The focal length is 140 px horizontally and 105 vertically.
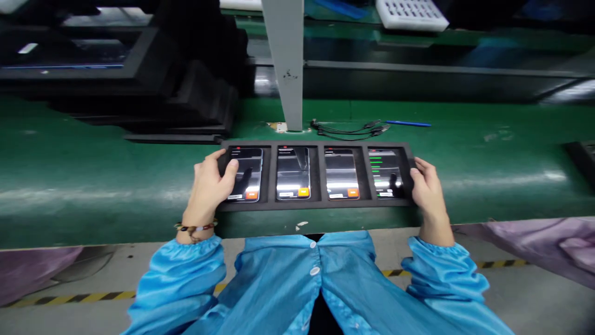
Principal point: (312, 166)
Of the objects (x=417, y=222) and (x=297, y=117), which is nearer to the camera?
(x=297, y=117)

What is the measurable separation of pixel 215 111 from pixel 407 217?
55.8 cm

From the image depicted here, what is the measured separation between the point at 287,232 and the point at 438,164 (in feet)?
1.59

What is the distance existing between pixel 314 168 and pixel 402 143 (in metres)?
0.26

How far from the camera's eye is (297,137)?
1.327ft

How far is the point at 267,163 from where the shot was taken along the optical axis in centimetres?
36.2

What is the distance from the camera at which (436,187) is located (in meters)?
0.31

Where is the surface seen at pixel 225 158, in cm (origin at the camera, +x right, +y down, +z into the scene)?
(-21.2, -2.5, 35.1)

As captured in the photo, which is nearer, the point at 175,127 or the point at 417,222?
the point at 175,127

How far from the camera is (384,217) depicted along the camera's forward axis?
0.35 meters

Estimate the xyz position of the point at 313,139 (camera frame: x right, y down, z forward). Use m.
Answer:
(0.001, -0.100, 0.403)

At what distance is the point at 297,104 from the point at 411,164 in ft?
1.11

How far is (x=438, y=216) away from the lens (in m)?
0.29

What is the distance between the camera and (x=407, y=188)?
1.203 ft

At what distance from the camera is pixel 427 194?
0.984 feet

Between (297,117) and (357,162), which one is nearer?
(297,117)

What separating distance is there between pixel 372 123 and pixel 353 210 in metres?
0.33

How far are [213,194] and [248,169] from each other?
0.405 feet

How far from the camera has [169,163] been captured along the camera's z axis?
366 mm

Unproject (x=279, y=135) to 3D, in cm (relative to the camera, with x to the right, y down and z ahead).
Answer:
(-9.2, -11.4, 40.4)

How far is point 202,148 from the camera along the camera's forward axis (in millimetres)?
387
